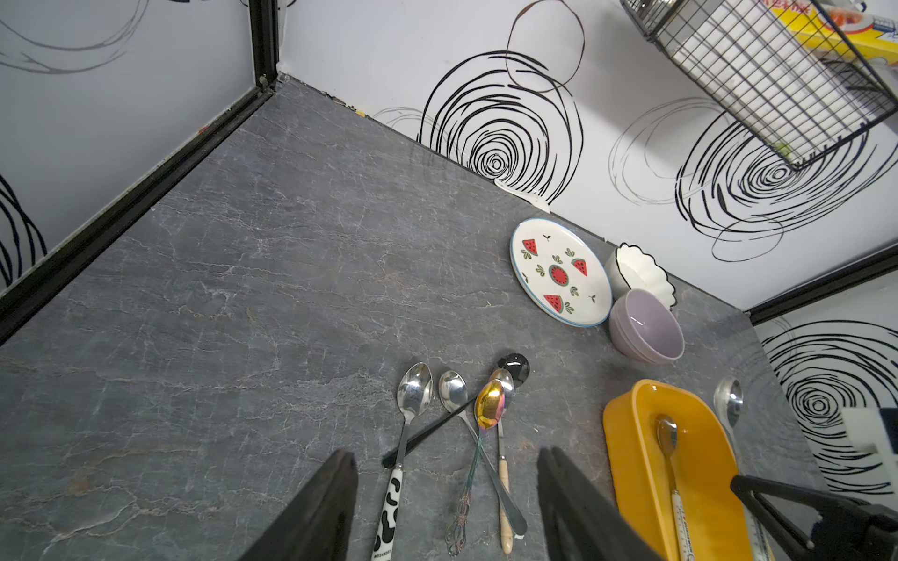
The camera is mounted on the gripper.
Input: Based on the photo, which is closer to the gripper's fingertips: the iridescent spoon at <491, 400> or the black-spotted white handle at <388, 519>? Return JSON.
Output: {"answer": "black-spotted white handle"}
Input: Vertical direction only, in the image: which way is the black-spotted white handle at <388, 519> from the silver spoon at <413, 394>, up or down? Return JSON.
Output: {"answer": "down"}
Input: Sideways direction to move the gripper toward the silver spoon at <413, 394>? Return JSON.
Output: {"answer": "left"}
